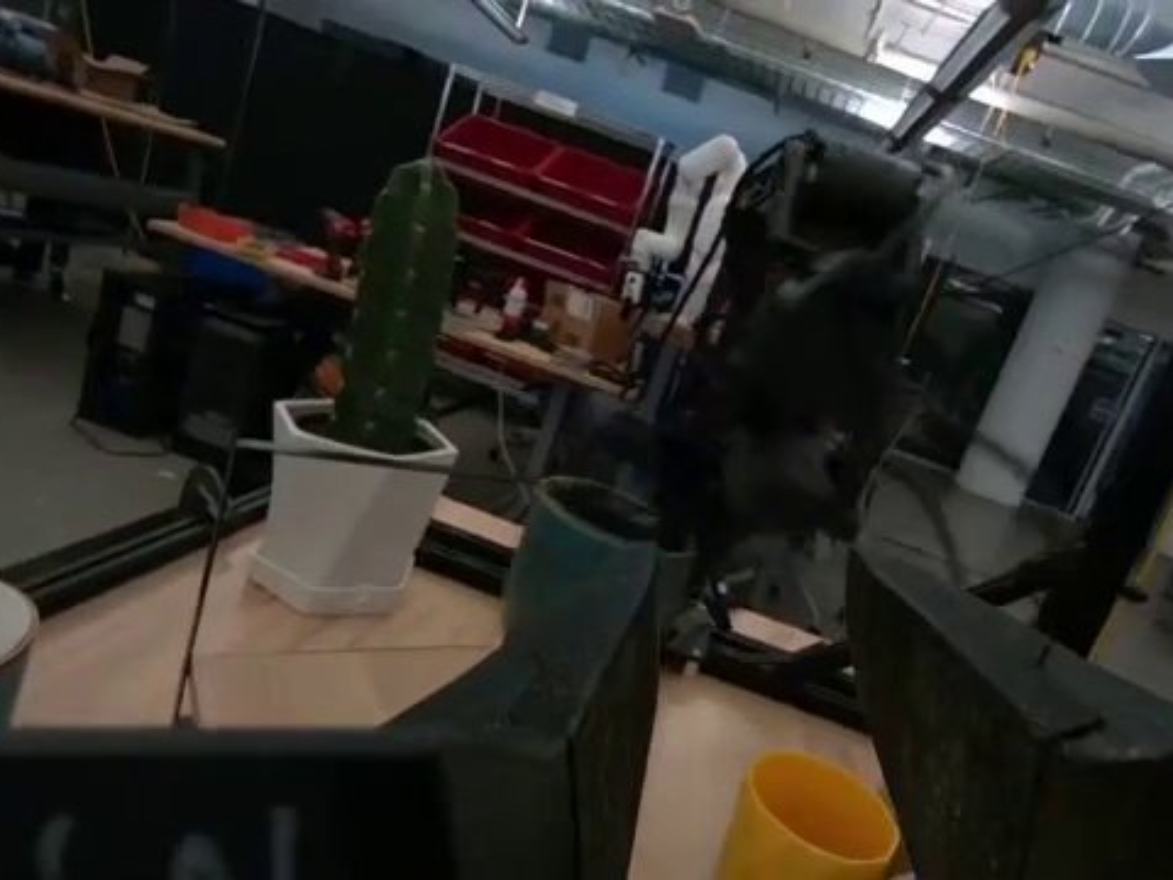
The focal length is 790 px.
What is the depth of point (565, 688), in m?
0.07
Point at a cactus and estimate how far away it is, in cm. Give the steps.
Position in the image: (411, 243)
Endpoints: (357, 299), (444, 314)
Span in the image = sqrt((444 - 357)^2 + (314 - 299)^2) = 88 px
True span ≈ 6.4 cm
Depth = focal length * true span / span in the image = 790 * 6.4 / 88 = 57.5 cm
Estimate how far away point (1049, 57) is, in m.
3.72
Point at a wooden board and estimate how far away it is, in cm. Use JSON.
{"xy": [118, 113], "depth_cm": 310.4}
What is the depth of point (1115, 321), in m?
4.63
